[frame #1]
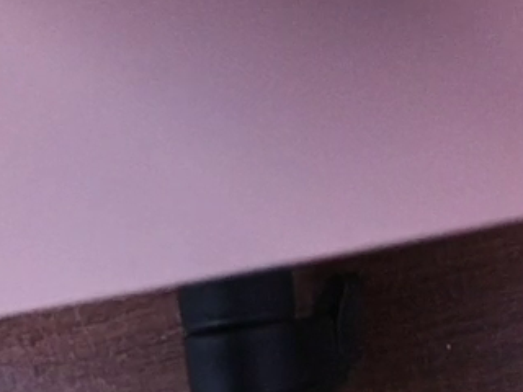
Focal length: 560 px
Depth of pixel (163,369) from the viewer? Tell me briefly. Looks like 13.9 centimetres.
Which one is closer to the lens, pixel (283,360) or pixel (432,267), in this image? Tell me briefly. It looks like pixel (283,360) is nearer.
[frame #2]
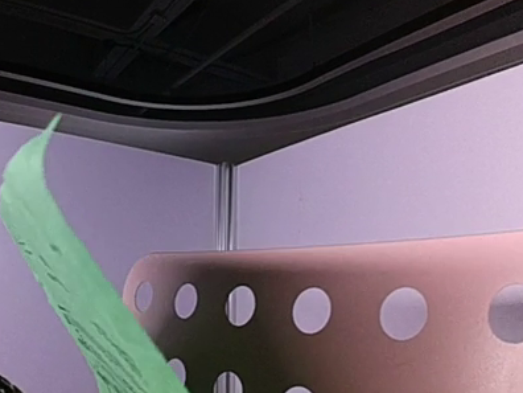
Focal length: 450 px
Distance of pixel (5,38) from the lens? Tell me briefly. 250.5 centimetres, roughly.
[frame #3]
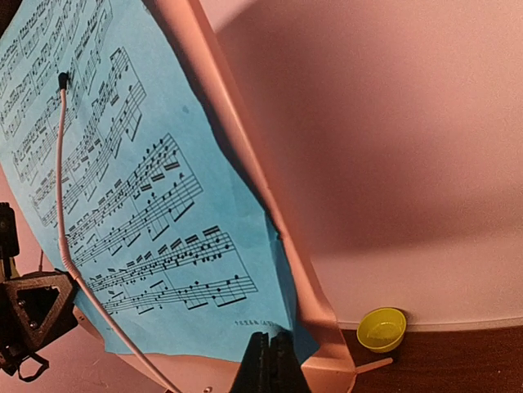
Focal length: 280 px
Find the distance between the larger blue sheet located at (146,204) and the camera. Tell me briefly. That's 10.8 centimetres.
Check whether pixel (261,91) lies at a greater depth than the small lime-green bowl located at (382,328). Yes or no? no
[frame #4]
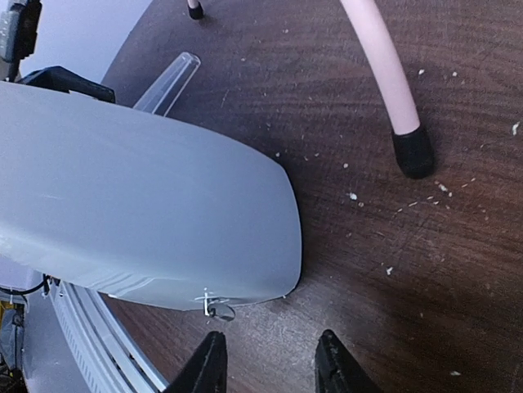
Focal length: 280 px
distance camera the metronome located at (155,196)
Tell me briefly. 10.2 centimetres, roughly.
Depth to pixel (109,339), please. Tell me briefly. Close to 23.9 centimetres.
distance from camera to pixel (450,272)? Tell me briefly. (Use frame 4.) Roughly 10.8 centimetres.
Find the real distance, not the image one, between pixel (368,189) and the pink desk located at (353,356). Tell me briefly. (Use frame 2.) Just about 43.1 centimetres.
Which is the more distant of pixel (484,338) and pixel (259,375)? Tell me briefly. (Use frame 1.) Pixel (484,338) is deeper.
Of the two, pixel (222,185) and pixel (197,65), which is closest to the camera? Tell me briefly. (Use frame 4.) Pixel (222,185) is the nearer one.
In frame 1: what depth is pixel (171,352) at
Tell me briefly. 14.0 centimetres from the camera.
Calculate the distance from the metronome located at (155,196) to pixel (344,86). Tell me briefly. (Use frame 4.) Just about 13.7 centimetres.
